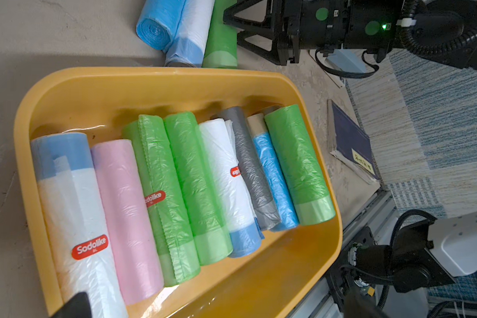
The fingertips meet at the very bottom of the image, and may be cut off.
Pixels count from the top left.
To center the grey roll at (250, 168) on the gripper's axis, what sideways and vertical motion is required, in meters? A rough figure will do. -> right: 0.04 meters; down: 0.07 meters
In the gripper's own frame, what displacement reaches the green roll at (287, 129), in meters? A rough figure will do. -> right: 0.09 meters; down: 0.04 meters; forward: 0.25 meters
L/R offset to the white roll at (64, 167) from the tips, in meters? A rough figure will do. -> left: 0.11 meters
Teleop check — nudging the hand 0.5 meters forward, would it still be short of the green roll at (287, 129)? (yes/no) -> no
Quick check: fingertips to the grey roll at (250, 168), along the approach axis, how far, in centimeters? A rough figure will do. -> around 22 centimeters
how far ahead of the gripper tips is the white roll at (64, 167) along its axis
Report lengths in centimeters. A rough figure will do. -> around 11 centimeters
